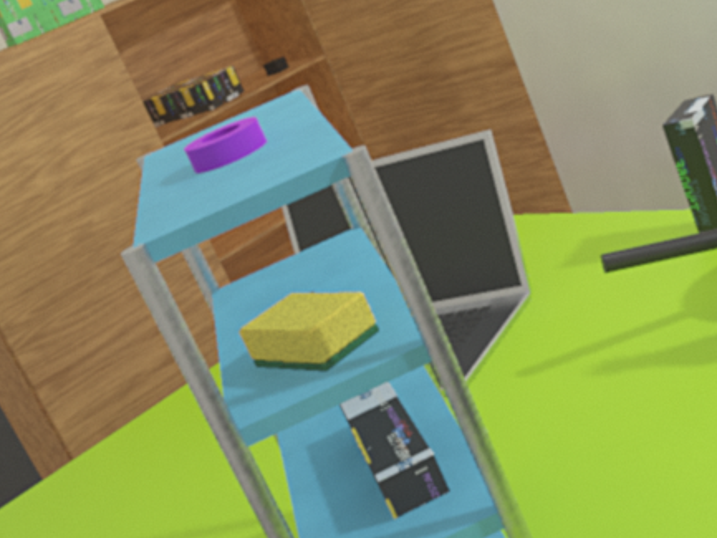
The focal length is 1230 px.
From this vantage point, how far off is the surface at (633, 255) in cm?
130.6 centimetres
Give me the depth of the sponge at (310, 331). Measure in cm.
84.5 centimetres
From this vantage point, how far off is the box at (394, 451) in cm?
94.1 centimetres
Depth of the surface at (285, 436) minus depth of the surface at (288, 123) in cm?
16.8 centimetres
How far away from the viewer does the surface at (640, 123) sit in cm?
211.4 centimetres
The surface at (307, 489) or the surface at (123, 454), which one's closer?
The surface at (307, 489)
